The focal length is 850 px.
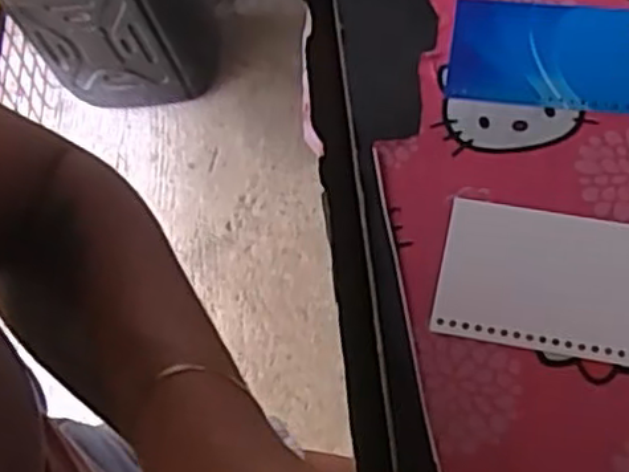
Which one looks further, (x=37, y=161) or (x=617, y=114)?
(x=617, y=114)

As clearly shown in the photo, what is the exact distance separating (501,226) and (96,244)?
0.21 metres

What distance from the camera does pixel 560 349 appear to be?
1.334 ft

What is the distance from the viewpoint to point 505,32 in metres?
0.51

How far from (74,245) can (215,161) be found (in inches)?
51.70

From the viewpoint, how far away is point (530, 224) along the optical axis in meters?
0.44

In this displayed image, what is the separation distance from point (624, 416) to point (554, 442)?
0.04 m

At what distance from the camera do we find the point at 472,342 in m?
0.41

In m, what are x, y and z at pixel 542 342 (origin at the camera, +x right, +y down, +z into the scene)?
(0.112, 0.052, 0.409)

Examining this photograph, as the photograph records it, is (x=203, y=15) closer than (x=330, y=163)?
No

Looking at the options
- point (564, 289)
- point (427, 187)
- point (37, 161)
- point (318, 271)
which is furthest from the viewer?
point (318, 271)

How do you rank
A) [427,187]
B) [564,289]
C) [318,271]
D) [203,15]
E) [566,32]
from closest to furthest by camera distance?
[564,289], [427,187], [566,32], [318,271], [203,15]

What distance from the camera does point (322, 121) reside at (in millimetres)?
510

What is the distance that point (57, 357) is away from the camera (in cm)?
36.3

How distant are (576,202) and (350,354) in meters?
0.15

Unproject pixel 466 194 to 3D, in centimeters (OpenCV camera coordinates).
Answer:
(8.3, -2.3, 45.7)

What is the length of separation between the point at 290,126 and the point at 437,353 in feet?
4.15

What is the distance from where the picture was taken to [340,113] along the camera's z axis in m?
0.51

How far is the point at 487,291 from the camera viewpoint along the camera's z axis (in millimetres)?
421

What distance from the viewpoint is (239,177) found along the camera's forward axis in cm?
160.7

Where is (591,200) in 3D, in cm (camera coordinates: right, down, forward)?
(14.9, -1.9, 44.7)

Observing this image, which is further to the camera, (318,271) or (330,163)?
(318,271)
